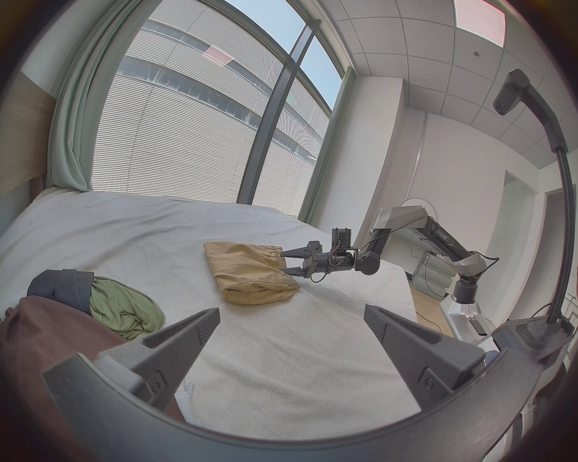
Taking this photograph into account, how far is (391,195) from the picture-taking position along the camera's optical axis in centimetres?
232.5

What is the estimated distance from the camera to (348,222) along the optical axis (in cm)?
208.9

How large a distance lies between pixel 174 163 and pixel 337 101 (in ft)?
7.471

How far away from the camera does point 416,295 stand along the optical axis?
5.581ft

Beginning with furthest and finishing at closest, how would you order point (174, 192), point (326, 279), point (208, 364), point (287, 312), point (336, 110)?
point (336, 110)
point (174, 192)
point (326, 279)
point (287, 312)
point (208, 364)

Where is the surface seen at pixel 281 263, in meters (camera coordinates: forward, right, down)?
(0.467, -0.021, 0.096)

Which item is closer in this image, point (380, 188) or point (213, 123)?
point (213, 123)

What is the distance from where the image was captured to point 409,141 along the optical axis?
80.69 inches

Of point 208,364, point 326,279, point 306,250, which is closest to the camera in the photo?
point 208,364

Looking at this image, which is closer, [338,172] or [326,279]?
[326,279]

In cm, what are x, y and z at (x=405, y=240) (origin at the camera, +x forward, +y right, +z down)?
(224.1, 195.6, 15.1)

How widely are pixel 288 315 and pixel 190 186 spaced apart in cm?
124.8

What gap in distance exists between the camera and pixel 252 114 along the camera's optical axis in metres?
1.263

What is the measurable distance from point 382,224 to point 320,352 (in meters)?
0.332

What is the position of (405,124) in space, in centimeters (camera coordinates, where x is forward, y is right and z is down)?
(203.7, 209.1, -191.7)

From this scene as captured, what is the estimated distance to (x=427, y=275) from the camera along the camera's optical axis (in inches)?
69.85

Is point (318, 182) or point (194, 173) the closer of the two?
point (194, 173)

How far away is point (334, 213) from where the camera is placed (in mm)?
2172

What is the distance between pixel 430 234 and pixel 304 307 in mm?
389

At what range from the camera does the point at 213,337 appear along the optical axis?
0.216 metres

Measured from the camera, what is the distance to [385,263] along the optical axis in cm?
101.6

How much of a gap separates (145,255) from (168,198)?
701 millimetres

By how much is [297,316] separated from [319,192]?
2.079m
